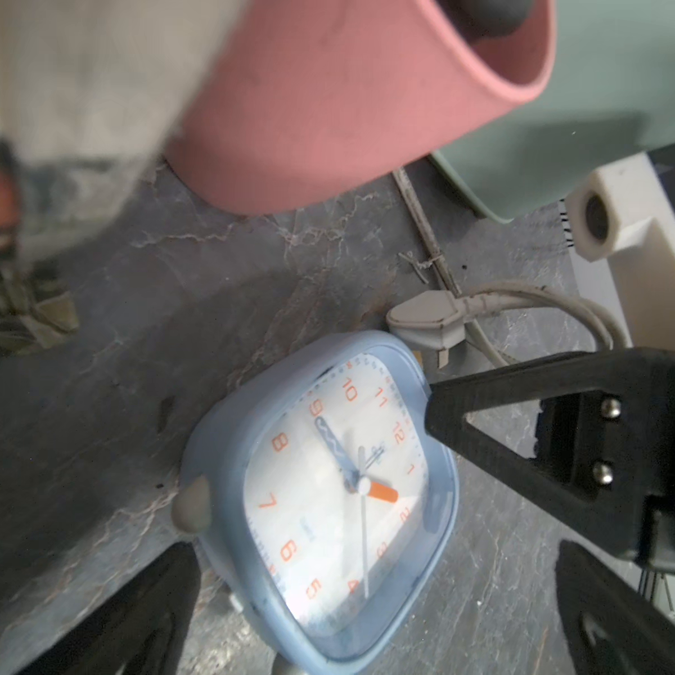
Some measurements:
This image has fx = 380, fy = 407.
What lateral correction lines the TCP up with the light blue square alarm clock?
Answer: Left: 1.9 centimeters.
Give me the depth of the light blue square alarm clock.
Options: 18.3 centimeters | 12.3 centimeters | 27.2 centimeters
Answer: 12.3 centimeters
